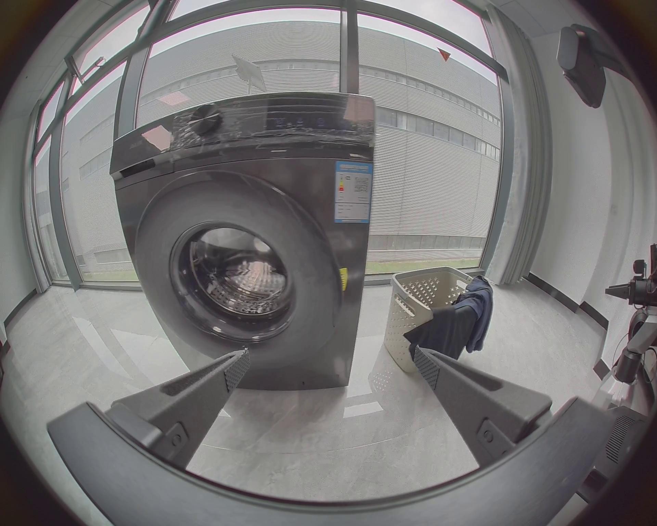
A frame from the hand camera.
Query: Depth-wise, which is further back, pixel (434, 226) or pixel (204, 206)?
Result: pixel (434, 226)
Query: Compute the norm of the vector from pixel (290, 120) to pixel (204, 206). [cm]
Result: about 20.1 cm
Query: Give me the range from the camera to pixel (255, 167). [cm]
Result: about 26.3 cm
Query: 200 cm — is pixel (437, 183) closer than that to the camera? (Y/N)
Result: Y
